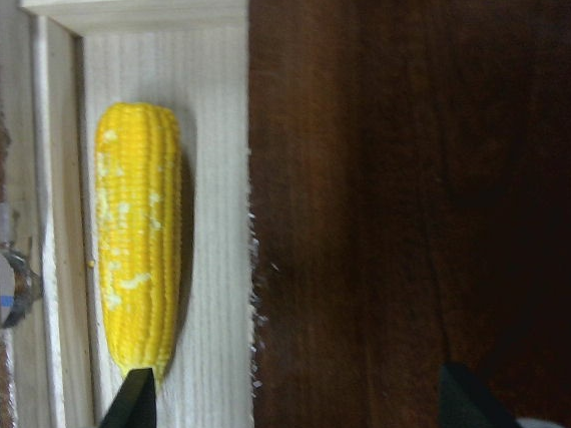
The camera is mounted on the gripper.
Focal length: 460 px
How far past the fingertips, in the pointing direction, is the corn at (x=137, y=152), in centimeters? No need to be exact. The remaining forward travel before the fingers are even with the corn at (x=137, y=152) is 11 centimeters.
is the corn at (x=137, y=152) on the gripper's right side No.
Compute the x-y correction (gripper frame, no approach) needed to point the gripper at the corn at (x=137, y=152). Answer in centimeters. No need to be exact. The in-plane displacement from the gripper axis to the corn at (x=137, y=152) amounts to 8 centimeters left and 8 centimeters up.
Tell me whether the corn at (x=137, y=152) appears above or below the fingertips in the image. In the image, the corn at (x=137, y=152) is above the fingertips.
